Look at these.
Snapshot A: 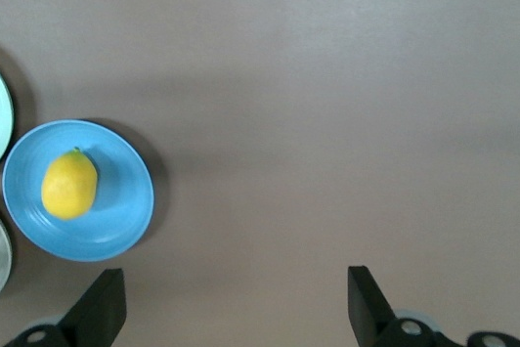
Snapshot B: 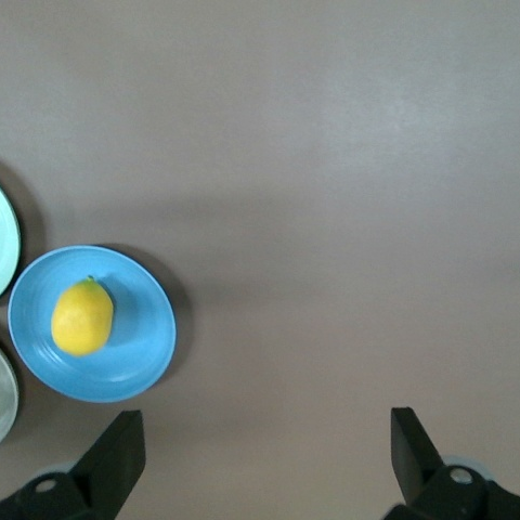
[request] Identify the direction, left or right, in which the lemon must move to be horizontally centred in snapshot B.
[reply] right
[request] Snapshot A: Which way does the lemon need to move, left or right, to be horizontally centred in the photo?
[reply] right
